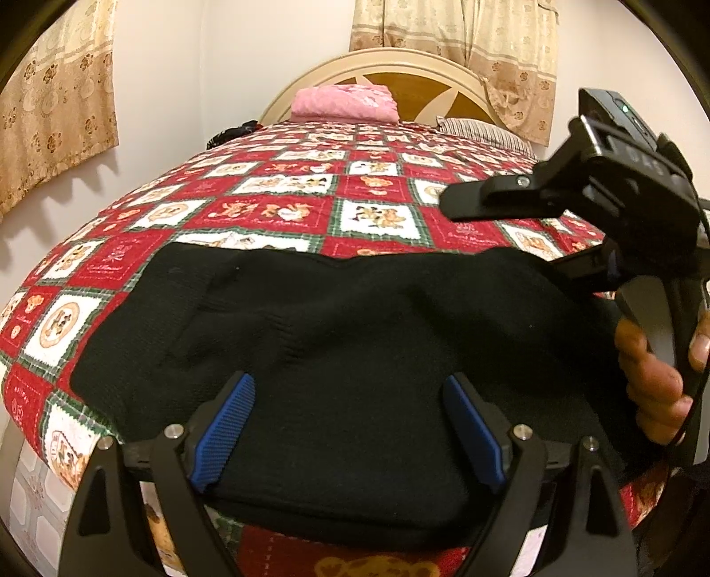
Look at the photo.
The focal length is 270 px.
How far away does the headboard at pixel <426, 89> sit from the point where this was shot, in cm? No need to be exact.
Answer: Depth: 128cm.
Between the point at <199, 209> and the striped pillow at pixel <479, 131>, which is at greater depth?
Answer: The striped pillow at pixel <479, 131>, I'd say.
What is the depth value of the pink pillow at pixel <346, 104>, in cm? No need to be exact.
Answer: I'd say 111cm.
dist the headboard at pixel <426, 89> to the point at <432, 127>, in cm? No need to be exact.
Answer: The distance is about 29cm.
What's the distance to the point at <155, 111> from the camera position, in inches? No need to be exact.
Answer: 39in from the camera.
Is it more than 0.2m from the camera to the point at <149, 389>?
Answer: nope
